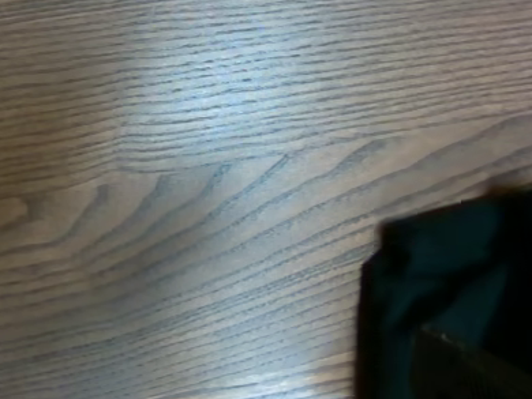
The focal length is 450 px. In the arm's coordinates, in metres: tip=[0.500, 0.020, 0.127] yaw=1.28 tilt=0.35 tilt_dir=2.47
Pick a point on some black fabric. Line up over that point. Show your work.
Black fabric: pixel (506, 268)
Where the gripper would land: (163, 216)
Offset right in the picture ≈ 0.195 m
Offset up in the picture ≈ -0.031 m
Picture right, in the arm's axes = (cos(yaw), sin(yaw)) = (cos(1.28), sin(1.28)) = (0.287, 0.958)
Picture up, in the arm's axes = (-sin(yaw), cos(yaw)) = (-0.958, 0.287)
Move = offset right * picture right + offset up * picture up = 0.195 * (0.287, 0.958) + (-0.031) * (-0.958, 0.287) = (0.086, 0.178) m
New position = tip + move = (0.500, 0.020) + (0.086, 0.178) = (0.586, 0.198) m
Distance to move = sqrt(0.086^2 + 0.178^2) = 0.198 m
Already lined up (within 0.02 m)? 0.198 >= 0.02, so no
